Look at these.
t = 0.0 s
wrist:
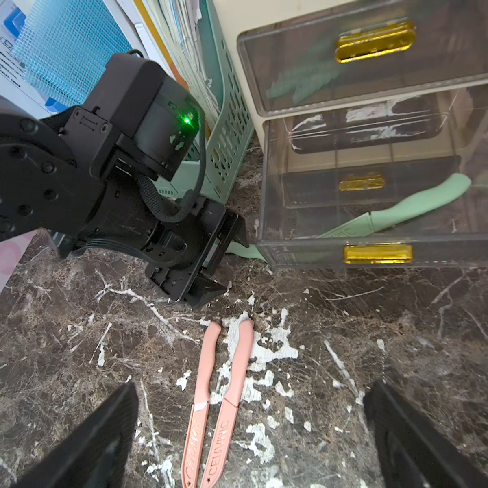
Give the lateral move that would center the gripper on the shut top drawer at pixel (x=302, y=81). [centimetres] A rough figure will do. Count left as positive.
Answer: -4
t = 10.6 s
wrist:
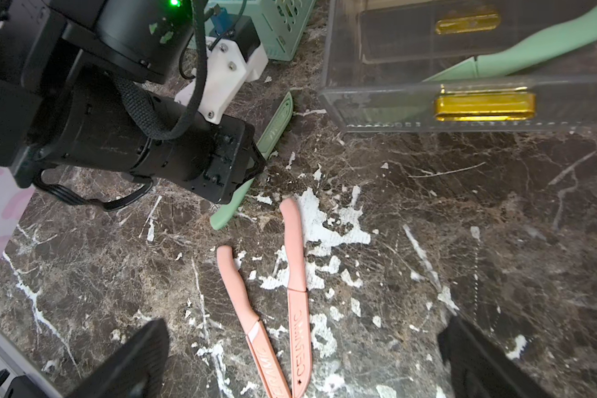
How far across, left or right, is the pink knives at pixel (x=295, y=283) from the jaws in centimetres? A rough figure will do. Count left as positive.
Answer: +1
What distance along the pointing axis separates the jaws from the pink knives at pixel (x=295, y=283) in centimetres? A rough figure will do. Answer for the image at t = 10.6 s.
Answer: 15
